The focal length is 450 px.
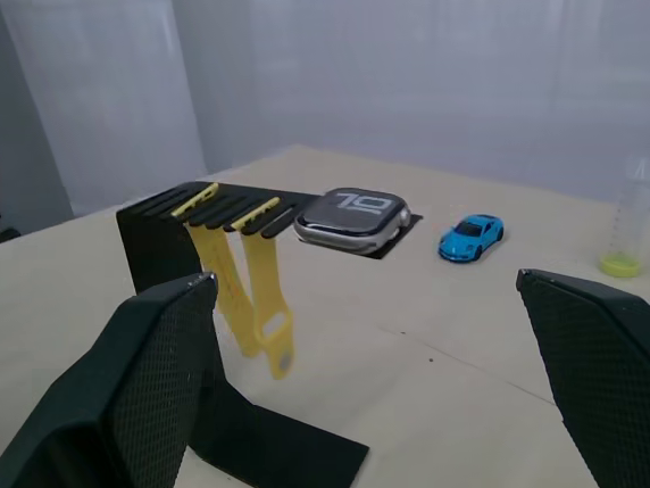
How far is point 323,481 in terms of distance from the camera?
265 millimetres

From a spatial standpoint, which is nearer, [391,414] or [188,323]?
[188,323]

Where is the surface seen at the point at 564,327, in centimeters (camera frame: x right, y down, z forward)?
(4.6, 1.6, 8.6)

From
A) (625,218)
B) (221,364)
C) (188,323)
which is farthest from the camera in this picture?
(625,218)

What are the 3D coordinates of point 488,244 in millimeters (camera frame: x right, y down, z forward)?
(182, 1, 504)

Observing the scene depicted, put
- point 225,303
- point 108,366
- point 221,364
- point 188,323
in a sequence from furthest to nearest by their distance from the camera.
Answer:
point 221,364, point 225,303, point 188,323, point 108,366

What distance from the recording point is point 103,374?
61 millimetres

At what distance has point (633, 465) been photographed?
67 mm

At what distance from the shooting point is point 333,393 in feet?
1.086

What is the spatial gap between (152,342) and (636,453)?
0.074 metres

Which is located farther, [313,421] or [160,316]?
[313,421]

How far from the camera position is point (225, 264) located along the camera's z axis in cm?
23.2

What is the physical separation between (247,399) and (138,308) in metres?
0.272

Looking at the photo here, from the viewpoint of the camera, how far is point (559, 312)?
0.087 m

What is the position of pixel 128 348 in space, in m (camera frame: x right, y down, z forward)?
(-0.029, 0.015, 0.065)

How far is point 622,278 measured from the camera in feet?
1.443

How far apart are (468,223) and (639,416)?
46.9 cm

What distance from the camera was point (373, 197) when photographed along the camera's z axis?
18.7cm

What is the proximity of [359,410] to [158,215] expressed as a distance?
0.639 ft

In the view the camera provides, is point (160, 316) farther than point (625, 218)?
No

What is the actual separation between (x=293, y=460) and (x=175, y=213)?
17.0 centimetres

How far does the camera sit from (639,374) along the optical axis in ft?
0.214

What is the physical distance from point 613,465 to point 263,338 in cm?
20.8
